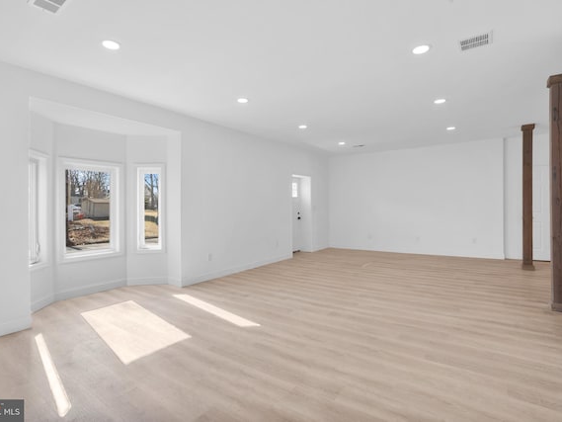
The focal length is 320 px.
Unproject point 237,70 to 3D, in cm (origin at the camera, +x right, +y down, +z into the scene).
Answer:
(-48, -153, 349)

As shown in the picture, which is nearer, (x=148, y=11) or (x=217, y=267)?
(x=148, y=11)

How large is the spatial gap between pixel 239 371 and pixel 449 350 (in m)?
1.84

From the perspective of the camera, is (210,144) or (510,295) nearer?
(510,295)

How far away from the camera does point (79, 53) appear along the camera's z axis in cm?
302

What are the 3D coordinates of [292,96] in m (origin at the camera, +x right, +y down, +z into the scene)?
(0.16, -1.56, 4.36)

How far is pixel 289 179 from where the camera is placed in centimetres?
786

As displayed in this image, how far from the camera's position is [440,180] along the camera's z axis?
8241 millimetres

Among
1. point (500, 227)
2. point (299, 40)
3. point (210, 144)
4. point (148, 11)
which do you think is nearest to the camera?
point (148, 11)

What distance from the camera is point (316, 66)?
3427mm

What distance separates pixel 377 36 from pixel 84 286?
4925 millimetres

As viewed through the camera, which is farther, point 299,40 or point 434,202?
point 434,202

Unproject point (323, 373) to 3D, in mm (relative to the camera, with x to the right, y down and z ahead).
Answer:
(323, 1240, 2468)

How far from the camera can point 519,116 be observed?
5.58 m

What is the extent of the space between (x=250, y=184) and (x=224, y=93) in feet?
8.49

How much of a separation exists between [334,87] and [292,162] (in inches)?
158

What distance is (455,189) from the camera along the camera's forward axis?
8.06 m

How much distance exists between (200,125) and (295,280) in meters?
3.12

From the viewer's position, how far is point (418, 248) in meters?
8.56

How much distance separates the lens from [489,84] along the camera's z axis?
404 centimetres

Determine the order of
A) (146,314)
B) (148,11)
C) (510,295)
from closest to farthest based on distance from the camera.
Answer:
(148,11) < (146,314) < (510,295)

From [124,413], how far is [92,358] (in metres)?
0.96

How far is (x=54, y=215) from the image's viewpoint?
4.33m
